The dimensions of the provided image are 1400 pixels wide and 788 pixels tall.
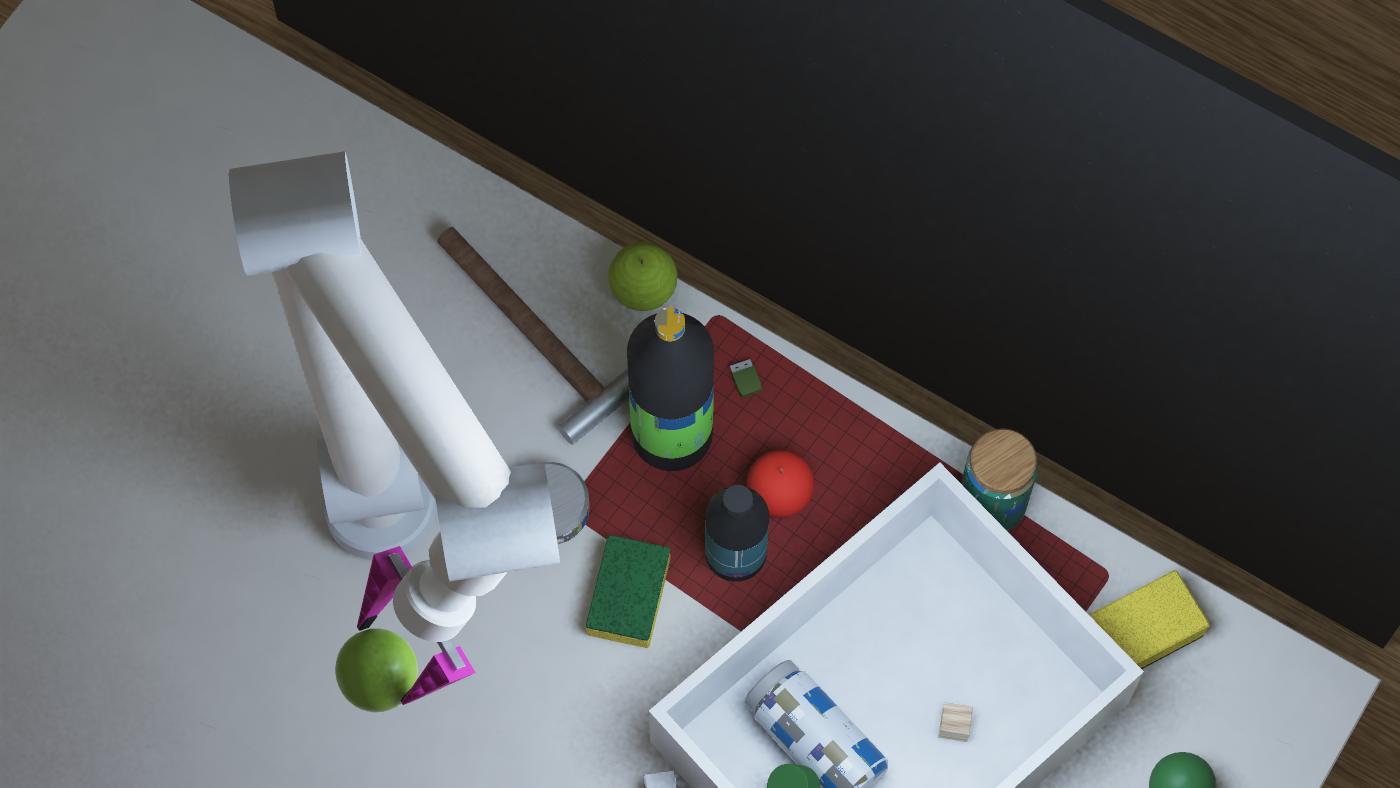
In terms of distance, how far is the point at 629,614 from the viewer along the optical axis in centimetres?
323.8

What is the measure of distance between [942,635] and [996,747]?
0.13m

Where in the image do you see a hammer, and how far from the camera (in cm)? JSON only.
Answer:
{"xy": [542, 341], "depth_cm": 336.0}

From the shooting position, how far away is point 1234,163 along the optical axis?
122.20 inches

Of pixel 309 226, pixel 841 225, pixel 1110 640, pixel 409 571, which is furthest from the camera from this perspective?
pixel 841 225

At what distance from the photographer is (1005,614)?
3270 mm

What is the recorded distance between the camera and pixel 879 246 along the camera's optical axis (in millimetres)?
3771

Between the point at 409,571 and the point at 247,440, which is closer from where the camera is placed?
the point at 409,571

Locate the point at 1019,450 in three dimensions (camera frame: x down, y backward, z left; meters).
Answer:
(0.058, -3.195, -0.329)

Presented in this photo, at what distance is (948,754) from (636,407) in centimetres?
48.3

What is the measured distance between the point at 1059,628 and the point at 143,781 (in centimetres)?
96.0

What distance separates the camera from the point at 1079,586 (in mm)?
3284

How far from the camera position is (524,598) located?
10.757 ft

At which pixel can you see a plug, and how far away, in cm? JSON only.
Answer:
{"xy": [746, 378], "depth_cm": 335.9}

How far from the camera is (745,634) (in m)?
3.14

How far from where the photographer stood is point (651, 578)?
10.670ft

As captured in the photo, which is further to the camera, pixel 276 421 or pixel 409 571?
pixel 276 421

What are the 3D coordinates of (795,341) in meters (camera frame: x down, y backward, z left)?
(-0.069, -4.100, -0.126)

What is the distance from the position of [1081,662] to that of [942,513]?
0.699 feet
